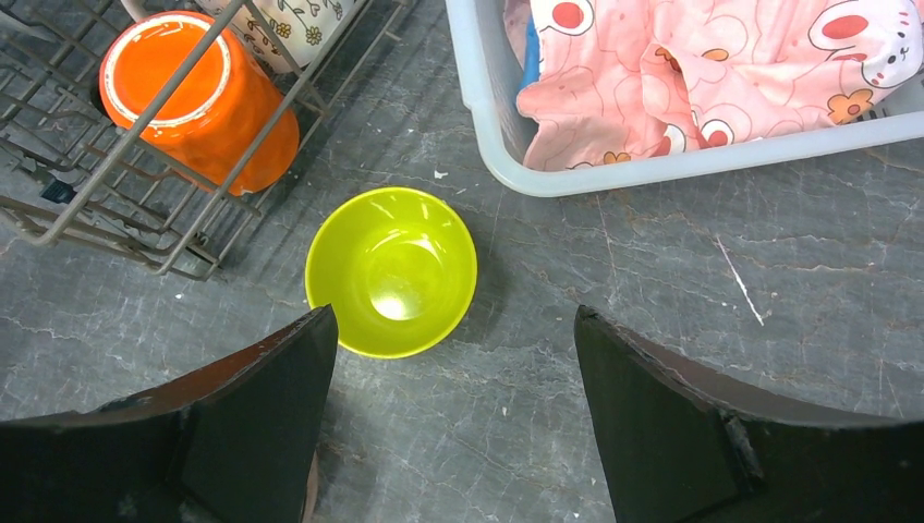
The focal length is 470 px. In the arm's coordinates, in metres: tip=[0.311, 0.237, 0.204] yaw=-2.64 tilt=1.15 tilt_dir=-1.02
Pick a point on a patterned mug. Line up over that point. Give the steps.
Patterned mug: pixel (296, 27)
Where the gripper would land: (484, 356)
Error right in the image: about -0.119 m
Error up in the image: about 0.211 m
Image right, in the arm's axes = (cos(yaw), sin(yaw)) = (cos(-2.64), sin(-2.64)) = (-0.877, -0.481)
Image up, in the arm's axes = (-sin(yaw), cos(yaw)) = (0.481, -0.877)
Move = error right * image right + error up * image up = -0.119 * (-0.877, -0.481) + 0.211 * (0.481, -0.877) = (0.206, -0.128) m
Goal = tip + move = (0.311, 0.237) + (0.206, -0.128) = (0.517, 0.109) m
Length of the move = sqrt(0.206^2 + (-0.128)^2) = 0.243 m
Already lined up (within 0.02 m)? 0.243 >= 0.02, so no
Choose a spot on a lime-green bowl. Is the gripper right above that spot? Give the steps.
Lime-green bowl: pixel (392, 260)
Where the gripper would land: (484, 356)
Error right in the image: about -0.066 m
Error up in the image: about 0.069 m
Image right, in the arm's axes = (cos(yaw), sin(yaw)) = (cos(-2.64), sin(-2.64)) = (-0.877, -0.481)
Image up, in the arm's axes = (-sin(yaw), cos(yaw)) = (0.481, -0.877)
Move = error right * image right + error up * image up = -0.066 * (-0.877, -0.481) + 0.069 * (0.481, -0.877) = (0.091, -0.029) m
Goal = tip + move = (0.311, 0.237) + (0.091, -0.029) = (0.402, 0.208) m
Length of the move = sqrt(0.091^2 + (-0.029)^2) = 0.096 m
Lined up (within 0.02 m)? 0.096 >= 0.02, so no
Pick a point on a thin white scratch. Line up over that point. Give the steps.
Thin white scratch: pixel (736, 272)
Where the gripper would land: (484, 356)
Error right in the image: about 0.179 m
Error up in the image: about 0.057 m
Image right, in the arm's axes = (cos(yaw), sin(yaw)) = (cos(-2.64), sin(-2.64)) = (-0.877, -0.481)
Image up, in the arm's axes = (-sin(yaw), cos(yaw)) = (0.481, -0.877)
Move = error right * image right + error up * image up = 0.179 * (-0.877, -0.481) + 0.057 * (0.481, -0.877) = (-0.130, -0.136) m
Goal = tip + move = (0.311, 0.237) + (-0.130, -0.136) = (0.181, 0.101) m
Length of the move = sqrt((-0.130)^2 + (-0.136)^2) = 0.188 m
Already lined up (within 0.02 m)? 0.188 >= 0.02, so no
